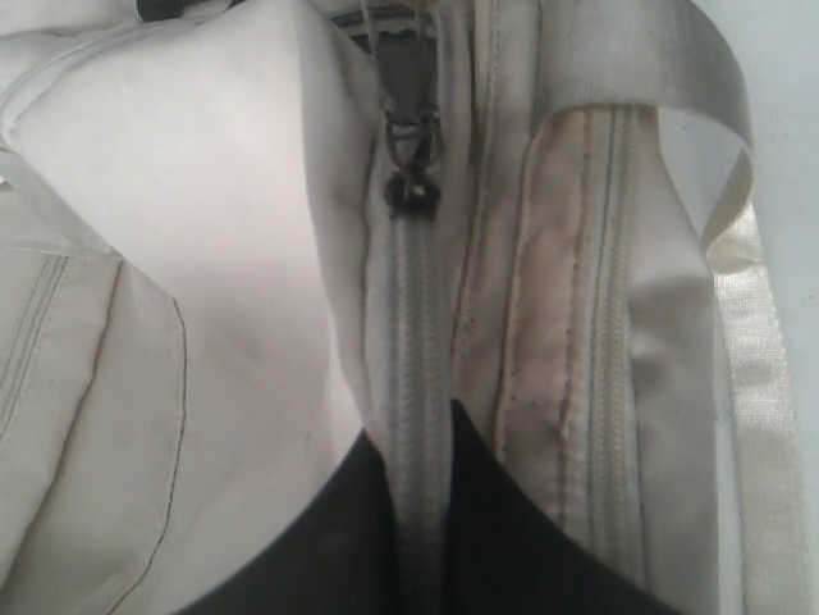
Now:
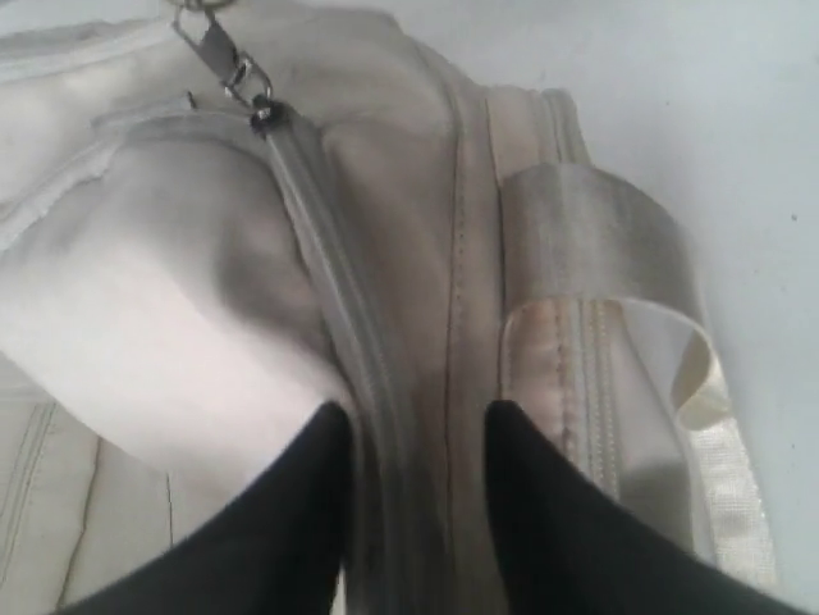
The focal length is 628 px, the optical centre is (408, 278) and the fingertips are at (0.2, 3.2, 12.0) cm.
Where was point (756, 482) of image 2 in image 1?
[782, 332]
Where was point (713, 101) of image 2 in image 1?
out of view
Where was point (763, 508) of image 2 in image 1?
[786, 357]
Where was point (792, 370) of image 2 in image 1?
out of view
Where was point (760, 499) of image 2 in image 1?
[785, 348]
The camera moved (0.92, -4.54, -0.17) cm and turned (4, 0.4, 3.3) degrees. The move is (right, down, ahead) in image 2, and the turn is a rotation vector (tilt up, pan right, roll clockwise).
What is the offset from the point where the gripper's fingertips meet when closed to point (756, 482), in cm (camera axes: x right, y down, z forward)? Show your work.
In image 1: (782, 332)
Lens distortion: small
With the camera's turn undone = (782, 332) rotated by (-4, -0.4, -3.3) degrees = (783, 355)
Parallax in y = 355 - 482 = -127 px
Pixels from centre = 355 - 278 = 77 px
Depth = (focal length * move down - pixels from centre * move ahead) / parallax = (628 * (-4.54) - 77 * (-0.17)) / (-127) = (-2851.12 - (-13.09)) / (-127) = -2838.03 / (-127) = 22.3 cm
Right of the camera: about 12.1 cm
Down from the camera: about 7.2 cm
From the fingertips = (right, down, depth) - fingertips = (12.1, 7.2, 22.3) - (0.2, 3.2, 12.0) = (11.9, 4.0, 10.3) cm
Would closing now pinch that exact spot? no
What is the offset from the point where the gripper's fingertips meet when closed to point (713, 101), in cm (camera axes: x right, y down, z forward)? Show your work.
In image 1: out of view, so can't triangulate
Depth: about 28.6 cm
Right of the camera: about 13.7 cm
Down from the camera: about -7.9 cm
From the fingertips = (right, down, depth) - fingertips = (13.7, -7.9, 28.6) - (0.2, 3.2, 12.0) = (13.5, -11.1, 16.6) cm
Would closing now pinch that exact spot? no
